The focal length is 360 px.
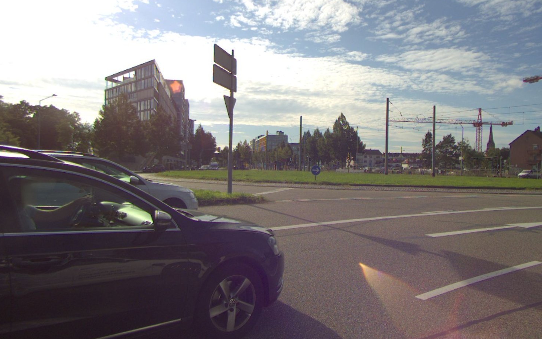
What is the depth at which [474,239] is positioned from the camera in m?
7.19

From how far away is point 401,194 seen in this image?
15439 millimetres

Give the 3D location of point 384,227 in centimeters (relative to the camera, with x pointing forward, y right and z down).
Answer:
(817, 252, 125)

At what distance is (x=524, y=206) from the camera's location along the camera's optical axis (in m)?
12.1

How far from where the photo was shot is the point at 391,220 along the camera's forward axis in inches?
361

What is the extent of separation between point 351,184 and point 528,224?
1111cm

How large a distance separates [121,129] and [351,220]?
56971mm

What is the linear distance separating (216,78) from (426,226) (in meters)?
7.64

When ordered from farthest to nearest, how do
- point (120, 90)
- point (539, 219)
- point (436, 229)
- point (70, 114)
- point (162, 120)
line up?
1. point (162, 120)
2. point (120, 90)
3. point (70, 114)
4. point (539, 219)
5. point (436, 229)

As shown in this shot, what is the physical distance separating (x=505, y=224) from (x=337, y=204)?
4677mm

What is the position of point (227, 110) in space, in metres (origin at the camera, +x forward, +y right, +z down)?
(12.84, -1.57, -2.00)

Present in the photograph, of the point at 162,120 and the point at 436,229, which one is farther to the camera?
the point at 162,120

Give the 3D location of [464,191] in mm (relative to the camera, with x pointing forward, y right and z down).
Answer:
(17254, 9079, 1000)

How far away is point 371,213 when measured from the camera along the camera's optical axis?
10.3m

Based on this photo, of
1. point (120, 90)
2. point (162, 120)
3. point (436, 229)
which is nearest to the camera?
point (436, 229)

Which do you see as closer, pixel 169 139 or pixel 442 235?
pixel 442 235

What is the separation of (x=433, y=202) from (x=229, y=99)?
808 cm

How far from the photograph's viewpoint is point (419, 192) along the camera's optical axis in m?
16.5

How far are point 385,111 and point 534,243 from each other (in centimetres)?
3642

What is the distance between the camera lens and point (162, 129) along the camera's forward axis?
68.5 meters

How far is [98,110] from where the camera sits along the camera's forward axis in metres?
62.3

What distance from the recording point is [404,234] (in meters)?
7.52

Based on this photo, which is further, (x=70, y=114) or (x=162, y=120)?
(x=162, y=120)
